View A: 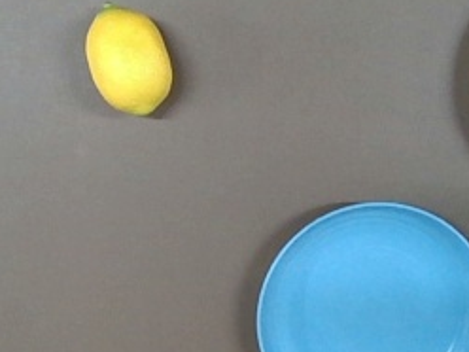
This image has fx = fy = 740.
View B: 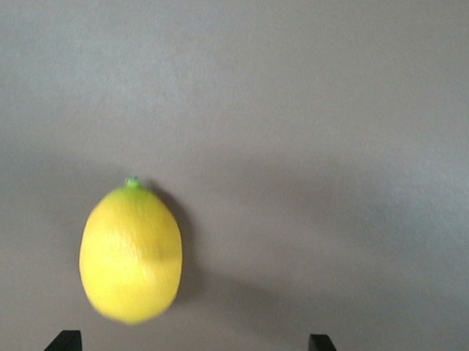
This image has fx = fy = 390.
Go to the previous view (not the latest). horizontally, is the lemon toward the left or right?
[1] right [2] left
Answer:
2
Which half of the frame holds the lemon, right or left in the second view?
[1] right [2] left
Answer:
2
